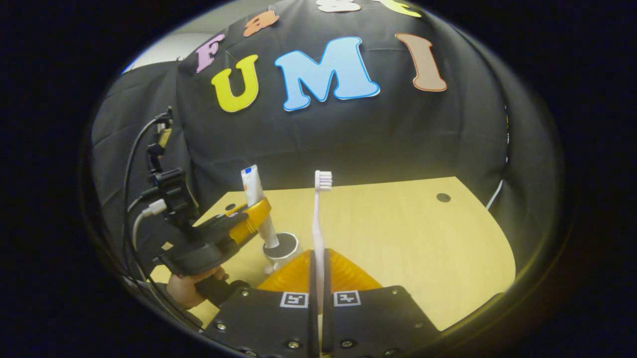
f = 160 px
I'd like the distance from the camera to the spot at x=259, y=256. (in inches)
14.9 in

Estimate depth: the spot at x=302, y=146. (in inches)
24.9 in

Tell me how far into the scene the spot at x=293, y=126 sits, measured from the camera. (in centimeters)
59.8 cm

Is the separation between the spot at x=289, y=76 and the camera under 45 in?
yes

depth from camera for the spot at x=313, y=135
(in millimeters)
595 mm

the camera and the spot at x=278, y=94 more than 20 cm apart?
yes

